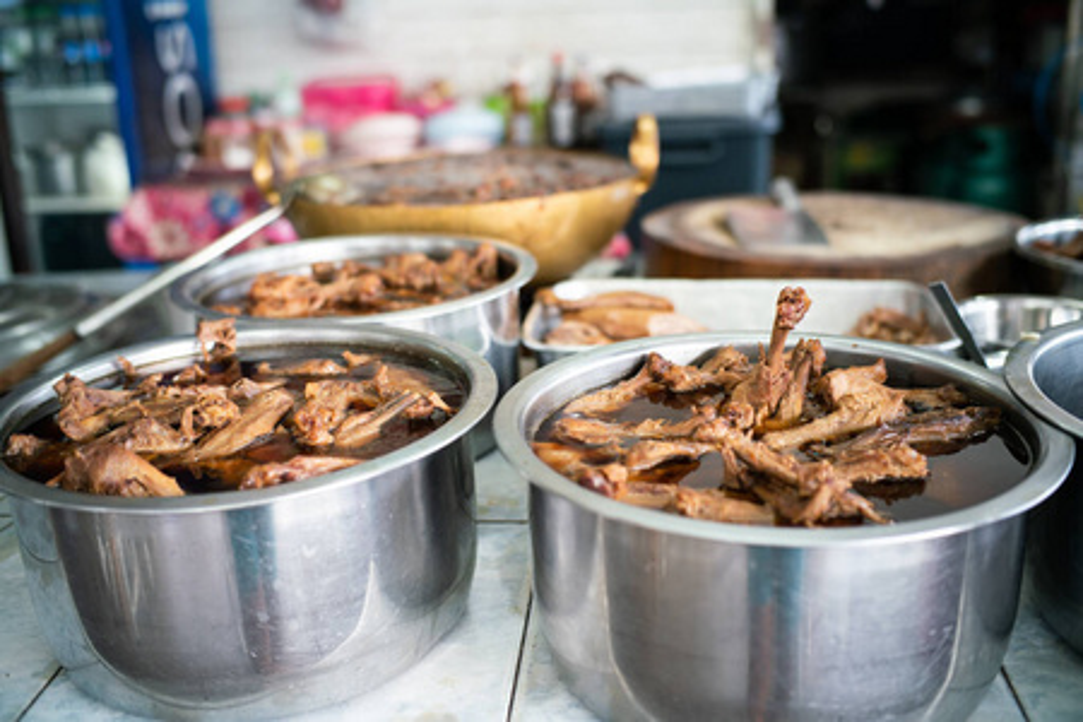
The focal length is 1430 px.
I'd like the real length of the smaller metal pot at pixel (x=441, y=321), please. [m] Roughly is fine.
Best guess, 0.3m.
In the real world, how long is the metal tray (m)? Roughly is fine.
About 0.4m.
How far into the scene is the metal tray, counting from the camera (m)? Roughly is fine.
Close to 1.5m.
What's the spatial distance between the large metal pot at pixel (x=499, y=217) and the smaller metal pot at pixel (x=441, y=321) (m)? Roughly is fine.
Somewhere around 0.3m.
